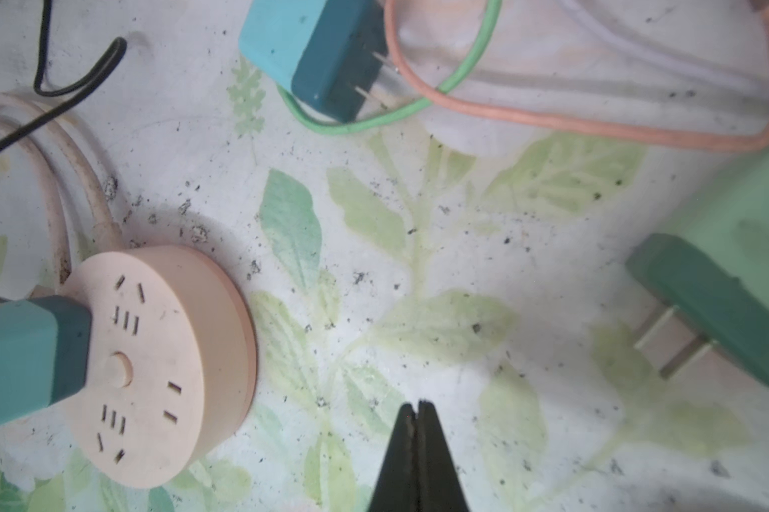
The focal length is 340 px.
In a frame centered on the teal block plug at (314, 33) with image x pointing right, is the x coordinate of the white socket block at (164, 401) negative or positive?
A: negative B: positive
A: negative
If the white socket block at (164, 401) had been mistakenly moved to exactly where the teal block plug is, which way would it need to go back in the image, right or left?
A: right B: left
B: left
